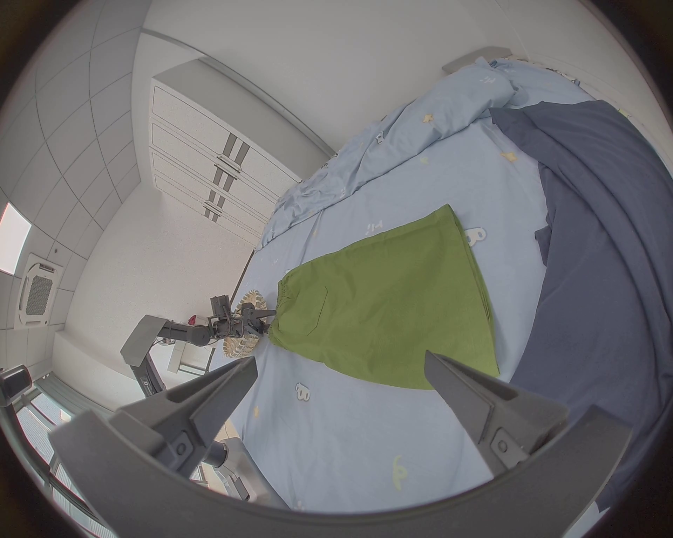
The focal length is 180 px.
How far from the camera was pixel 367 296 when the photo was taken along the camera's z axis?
0.318 m

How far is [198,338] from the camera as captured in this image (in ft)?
1.291

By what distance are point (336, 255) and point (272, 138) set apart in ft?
4.303

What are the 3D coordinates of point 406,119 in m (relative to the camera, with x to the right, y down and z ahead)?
(0.225, -0.482, 0.456)

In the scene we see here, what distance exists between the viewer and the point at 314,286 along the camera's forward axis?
0.455 meters

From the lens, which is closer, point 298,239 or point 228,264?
point 298,239

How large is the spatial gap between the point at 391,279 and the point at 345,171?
1.670ft

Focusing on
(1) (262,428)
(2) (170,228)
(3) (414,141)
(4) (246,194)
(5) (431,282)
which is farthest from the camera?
(2) (170,228)

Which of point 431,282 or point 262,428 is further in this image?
point 262,428

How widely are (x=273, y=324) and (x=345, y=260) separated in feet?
0.866

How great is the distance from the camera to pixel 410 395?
20.3 cm

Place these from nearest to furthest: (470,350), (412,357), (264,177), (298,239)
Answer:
(470,350)
(412,357)
(298,239)
(264,177)

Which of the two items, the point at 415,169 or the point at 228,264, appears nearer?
the point at 415,169

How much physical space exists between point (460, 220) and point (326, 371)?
0.369m

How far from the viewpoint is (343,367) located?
0.878 ft

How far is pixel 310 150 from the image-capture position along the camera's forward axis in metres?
1.411

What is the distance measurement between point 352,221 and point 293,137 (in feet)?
4.330

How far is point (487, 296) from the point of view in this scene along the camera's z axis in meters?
0.191

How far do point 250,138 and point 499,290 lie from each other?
151.6cm

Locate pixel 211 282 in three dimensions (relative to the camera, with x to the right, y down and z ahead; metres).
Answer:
(-2.006, 0.206, 2.573)

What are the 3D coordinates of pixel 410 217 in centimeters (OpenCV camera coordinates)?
(15.6, -11.0, 35.6)

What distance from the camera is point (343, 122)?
1.248 m

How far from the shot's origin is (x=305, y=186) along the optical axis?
0.948 metres
